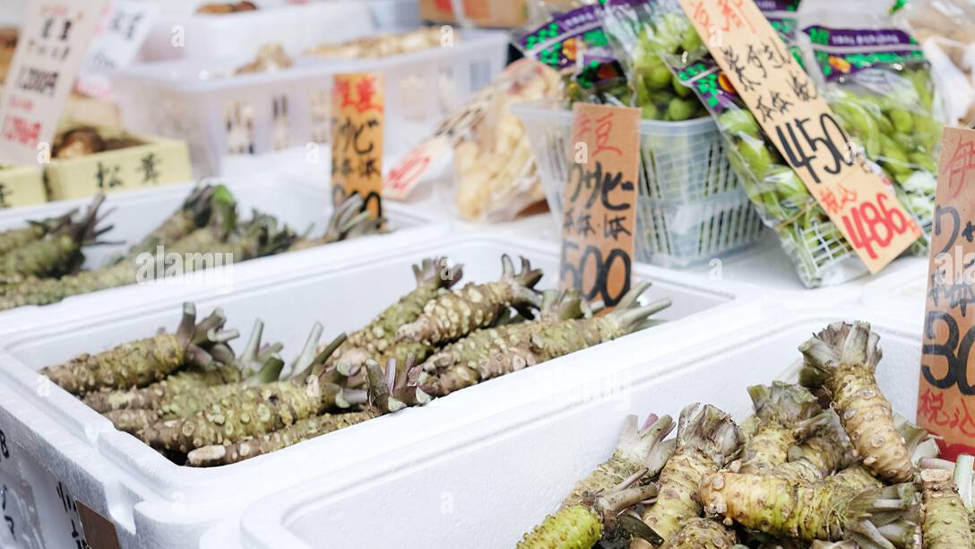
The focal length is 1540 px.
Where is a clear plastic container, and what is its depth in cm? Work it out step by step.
Position in the image: (667, 186)
Edges: (513, 108), (760, 230)
Span in pixels = √((760 − 513)² + (230 − 108)²) = 275 px
True span ≈ 18.4 cm
Depth = focal length × true span ÷ span in pixels = 1540 × 18.4 ÷ 275 = 103.0 cm
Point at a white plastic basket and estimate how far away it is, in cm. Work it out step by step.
Position in the image: (297, 101)
Edges: (126, 119), (500, 70)
Span in pixels = √((500 − 126)² + (119 − 70)²) = 377 px
True span ≈ 35.8 cm
Depth = focal length × true span ÷ span in pixels = 1540 × 35.8 ÷ 377 = 146.2 cm
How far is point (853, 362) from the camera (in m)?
0.832
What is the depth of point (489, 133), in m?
1.232
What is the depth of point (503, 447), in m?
0.791
